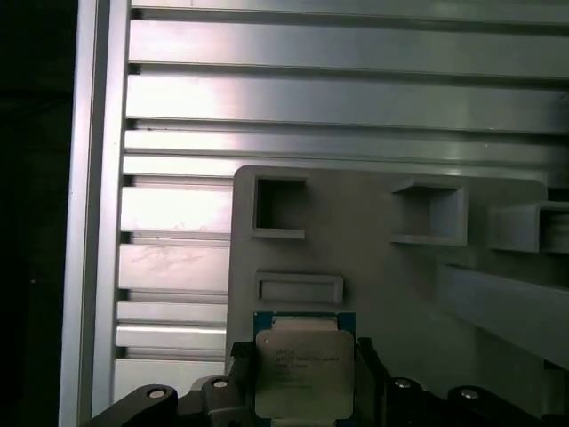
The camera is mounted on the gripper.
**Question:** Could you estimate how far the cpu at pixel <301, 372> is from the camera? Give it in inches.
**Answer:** Somewhere near 5.9 inches.

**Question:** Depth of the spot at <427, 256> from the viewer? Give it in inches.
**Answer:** Close to 9.5 inches.

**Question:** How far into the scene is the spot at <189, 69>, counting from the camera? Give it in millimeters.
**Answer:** It's roughly 250 millimeters from the lens.

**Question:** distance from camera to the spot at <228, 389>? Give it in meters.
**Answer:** Close to 0.108 meters.

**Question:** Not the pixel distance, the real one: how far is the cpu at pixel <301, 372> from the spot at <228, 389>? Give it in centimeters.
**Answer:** 5.0 centimeters or so.

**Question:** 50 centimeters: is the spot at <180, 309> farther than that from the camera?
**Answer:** No

